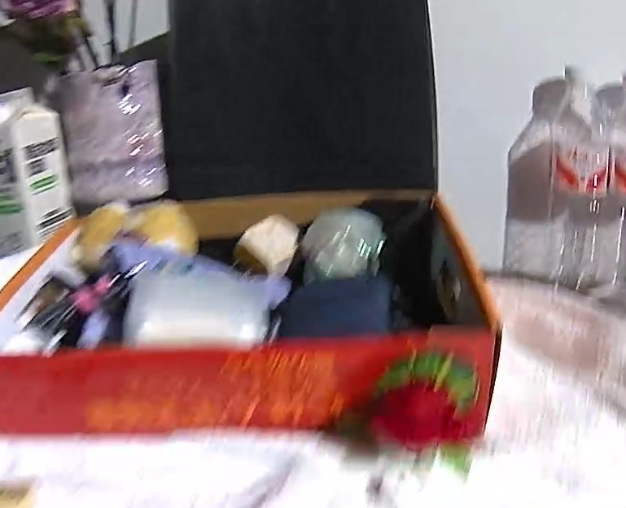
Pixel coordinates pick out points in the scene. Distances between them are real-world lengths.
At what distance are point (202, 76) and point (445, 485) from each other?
1.429 feet

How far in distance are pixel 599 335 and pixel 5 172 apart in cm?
56.5

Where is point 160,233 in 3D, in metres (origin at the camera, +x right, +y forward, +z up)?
(-0.116, 0.456, 0.018)

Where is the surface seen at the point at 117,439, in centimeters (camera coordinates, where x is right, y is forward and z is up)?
(-11.9, 34.3, -11.1)

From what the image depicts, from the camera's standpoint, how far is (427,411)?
28.3 centimetres

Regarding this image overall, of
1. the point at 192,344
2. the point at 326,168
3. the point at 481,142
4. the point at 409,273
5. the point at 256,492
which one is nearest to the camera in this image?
the point at 256,492

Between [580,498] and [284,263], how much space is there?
283 mm

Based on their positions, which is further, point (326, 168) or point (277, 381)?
point (326, 168)

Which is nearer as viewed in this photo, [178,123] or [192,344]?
[192,344]

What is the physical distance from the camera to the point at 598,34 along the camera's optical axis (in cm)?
54.2

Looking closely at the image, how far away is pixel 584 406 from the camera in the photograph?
32.3 centimetres

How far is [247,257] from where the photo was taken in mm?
476

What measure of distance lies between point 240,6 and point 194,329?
1.136 feet

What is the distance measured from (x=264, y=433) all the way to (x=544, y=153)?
428 mm

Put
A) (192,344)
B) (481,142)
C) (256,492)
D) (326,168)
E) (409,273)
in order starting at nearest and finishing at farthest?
(256,492), (192,344), (409,273), (326,168), (481,142)

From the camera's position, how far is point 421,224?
1.593ft

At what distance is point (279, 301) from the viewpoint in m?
0.45

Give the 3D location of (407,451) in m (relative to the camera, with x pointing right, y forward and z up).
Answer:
(0.052, 0.307, -0.103)

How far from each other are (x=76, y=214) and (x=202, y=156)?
179mm

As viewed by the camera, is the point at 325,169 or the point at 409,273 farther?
the point at 325,169

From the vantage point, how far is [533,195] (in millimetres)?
614

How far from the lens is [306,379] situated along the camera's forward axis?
31.6 centimetres

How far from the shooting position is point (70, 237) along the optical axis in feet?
1.64
